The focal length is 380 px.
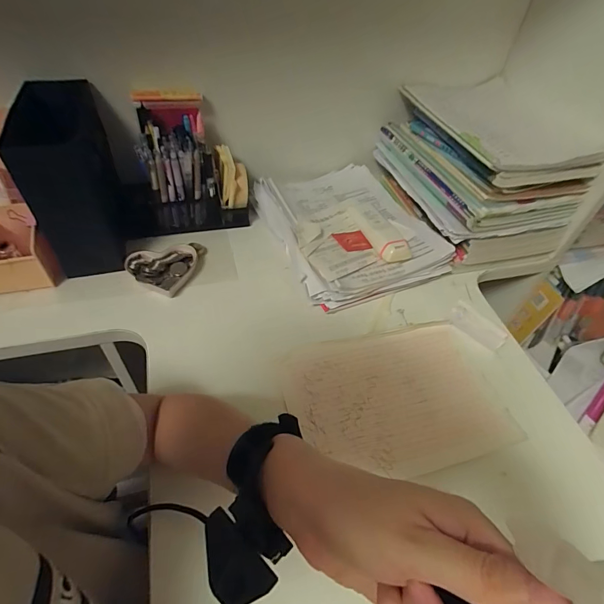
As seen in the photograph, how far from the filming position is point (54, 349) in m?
0.497

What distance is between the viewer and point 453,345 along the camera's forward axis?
0.535 meters

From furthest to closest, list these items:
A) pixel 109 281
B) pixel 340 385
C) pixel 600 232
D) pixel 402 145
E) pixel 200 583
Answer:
pixel 600 232 > pixel 402 145 > pixel 109 281 > pixel 340 385 > pixel 200 583

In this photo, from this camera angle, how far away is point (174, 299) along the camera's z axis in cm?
54.8

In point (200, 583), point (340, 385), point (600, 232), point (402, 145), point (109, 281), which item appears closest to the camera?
point (200, 583)

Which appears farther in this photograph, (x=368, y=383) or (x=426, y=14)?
(x=426, y=14)

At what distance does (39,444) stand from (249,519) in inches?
5.75

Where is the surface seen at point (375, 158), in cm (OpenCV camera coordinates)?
(14.9, -29.0, 76.5)

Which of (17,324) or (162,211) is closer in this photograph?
(17,324)

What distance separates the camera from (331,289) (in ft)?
1.739

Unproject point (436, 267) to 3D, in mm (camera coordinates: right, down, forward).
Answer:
(212, -55, 595)

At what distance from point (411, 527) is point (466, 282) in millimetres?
532

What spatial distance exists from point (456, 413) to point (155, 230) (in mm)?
528

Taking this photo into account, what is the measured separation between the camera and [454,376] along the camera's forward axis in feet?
1.653

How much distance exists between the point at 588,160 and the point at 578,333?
0.603 meters

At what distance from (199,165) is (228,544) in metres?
0.498

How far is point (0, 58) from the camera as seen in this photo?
47.7 cm

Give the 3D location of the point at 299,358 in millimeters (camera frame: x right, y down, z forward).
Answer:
(-3, 73, 490)

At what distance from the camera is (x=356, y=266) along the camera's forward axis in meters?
0.562

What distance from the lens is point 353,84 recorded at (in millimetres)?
721

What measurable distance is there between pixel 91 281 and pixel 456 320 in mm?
534

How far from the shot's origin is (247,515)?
0.237m

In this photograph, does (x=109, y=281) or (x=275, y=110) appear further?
(x=275, y=110)
